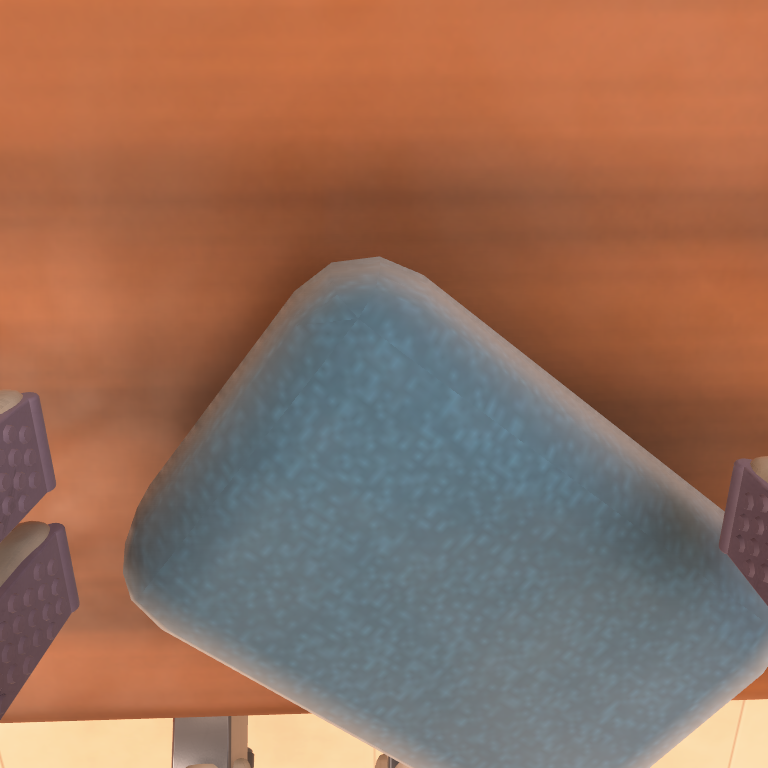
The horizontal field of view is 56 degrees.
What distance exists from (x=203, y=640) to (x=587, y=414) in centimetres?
8.7

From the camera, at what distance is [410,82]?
0.144 meters

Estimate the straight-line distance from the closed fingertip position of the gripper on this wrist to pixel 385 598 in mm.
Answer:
19

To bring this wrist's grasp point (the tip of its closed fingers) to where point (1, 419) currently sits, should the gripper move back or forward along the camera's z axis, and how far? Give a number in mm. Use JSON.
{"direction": "back", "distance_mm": 18}

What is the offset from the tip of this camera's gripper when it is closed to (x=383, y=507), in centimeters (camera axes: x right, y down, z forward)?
(-0.1, 0.0, -0.3)

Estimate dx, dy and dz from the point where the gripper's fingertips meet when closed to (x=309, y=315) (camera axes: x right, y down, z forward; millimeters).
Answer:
(-14, -33, -7)

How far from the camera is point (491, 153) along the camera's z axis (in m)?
0.149

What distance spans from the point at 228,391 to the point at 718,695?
4.61 inches

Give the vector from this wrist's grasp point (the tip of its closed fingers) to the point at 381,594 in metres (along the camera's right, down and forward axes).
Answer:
(-0.002, 0.018, 0.004)

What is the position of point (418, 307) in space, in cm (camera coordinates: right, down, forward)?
(0.6, -1.3, 12.4)

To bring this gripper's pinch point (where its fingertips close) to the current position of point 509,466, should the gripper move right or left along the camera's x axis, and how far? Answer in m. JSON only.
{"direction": "right", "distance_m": 0.021}

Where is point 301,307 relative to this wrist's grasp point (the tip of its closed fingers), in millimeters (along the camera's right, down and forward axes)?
(-16, -35, -3)

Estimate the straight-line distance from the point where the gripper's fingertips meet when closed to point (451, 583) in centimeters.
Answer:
2.0

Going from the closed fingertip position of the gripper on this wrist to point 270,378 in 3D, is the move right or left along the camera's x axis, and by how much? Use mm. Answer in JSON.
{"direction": "left", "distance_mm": 21}

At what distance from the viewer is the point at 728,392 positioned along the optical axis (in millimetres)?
171

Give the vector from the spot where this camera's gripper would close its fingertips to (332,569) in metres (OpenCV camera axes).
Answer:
(-0.011, 0.012, 0.001)

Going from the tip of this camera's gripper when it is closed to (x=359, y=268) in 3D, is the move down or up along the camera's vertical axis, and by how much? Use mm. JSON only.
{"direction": "up", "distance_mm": 43}

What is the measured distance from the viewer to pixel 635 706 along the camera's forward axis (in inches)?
5.79

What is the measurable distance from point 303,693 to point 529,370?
3.10 inches

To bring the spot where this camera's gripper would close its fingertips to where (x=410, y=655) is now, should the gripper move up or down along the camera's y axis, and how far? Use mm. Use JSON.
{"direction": "down", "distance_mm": 31}
